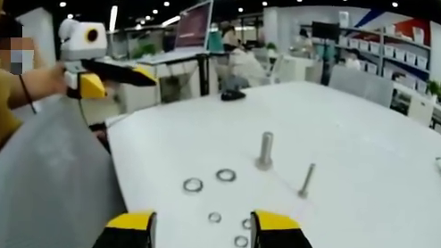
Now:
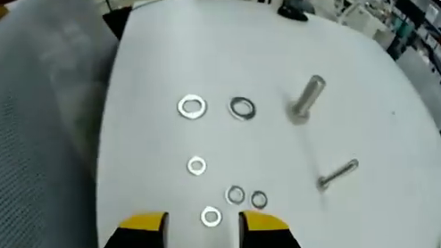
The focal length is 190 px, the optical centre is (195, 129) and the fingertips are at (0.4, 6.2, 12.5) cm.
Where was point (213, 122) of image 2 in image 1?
[211, 190]
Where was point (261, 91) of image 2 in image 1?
[233, 160]
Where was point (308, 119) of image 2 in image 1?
[272, 162]
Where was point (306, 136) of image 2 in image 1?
[276, 173]
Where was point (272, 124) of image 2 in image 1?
[250, 177]
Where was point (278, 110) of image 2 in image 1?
[249, 167]
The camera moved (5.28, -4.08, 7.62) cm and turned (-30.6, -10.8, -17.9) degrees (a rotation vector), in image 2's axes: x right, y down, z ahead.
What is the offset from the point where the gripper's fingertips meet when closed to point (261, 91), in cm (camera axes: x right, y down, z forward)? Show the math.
Match in image 1: (233, 160)
Lens distortion: too large to triangulate
Estimated depth ~ 25.0 cm
Right of the camera ~ 9.1 cm
Down from the camera ~ -5.4 cm
From the fingertips = (right, down, depth) - fingertips = (9.1, -5.4, 25.0) - (0.4, 6.2, 12.5) = (8.7, -11.6, 12.5) cm
Between the fingers? no
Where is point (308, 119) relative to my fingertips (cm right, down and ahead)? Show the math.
Match in image 1: (272, 162)
Lens distortion: too large to triangulate
Estimated depth ~ 22.5 cm
Right of the camera ~ 15.3 cm
Down from the camera ~ -1.4 cm
From the fingertips = (right, down, depth) - fingertips = (15.3, -1.4, 22.5) - (0.4, 6.2, 12.5) = (14.9, -7.6, 10.0) cm
Between the fingers? no
